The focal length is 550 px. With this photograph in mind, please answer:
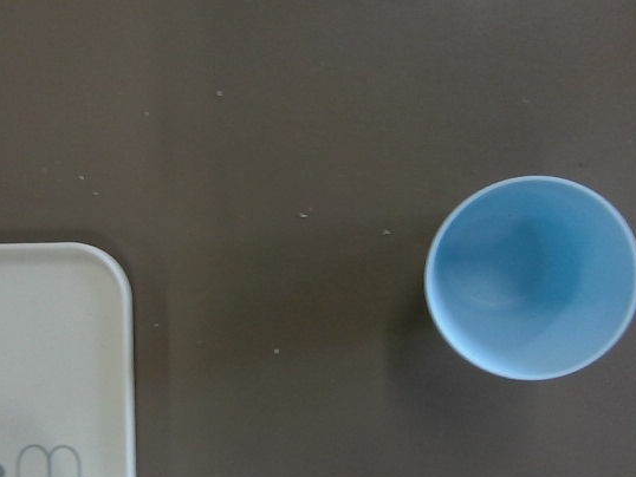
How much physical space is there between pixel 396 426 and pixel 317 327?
0.224ft

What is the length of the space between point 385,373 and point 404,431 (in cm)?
3.3

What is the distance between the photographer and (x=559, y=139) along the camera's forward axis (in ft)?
0.915

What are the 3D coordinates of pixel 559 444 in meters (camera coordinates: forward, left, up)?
(0.286, -0.126, -0.107)

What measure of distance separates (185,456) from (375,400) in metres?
0.116

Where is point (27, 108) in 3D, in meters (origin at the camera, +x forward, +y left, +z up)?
(0.324, 0.173, 0.078)

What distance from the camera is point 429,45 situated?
0.286 m

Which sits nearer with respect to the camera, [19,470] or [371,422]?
[371,422]

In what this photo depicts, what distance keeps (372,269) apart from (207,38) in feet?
0.523

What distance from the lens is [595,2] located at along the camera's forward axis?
10.73 inches

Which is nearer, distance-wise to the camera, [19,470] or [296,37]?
[296,37]

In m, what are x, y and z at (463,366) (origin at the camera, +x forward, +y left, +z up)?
(0.291, -0.077, -0.068)

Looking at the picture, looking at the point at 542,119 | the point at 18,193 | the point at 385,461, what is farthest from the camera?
the point at 18,193

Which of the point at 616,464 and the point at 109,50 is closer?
the point at 616,464

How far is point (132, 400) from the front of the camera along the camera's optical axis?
0.320 m

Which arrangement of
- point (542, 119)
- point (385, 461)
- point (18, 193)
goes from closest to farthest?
1. point (542, 119)
2. point (385, 461)
3. point (18, 193)

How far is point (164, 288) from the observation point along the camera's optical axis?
316 mm

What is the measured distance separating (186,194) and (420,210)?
132 millimetres

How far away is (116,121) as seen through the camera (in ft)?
1.037

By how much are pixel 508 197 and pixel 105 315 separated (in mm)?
231

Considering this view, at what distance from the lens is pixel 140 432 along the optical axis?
12.69 inches

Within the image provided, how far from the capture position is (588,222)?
22.0 cm

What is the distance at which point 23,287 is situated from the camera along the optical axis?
328 mm
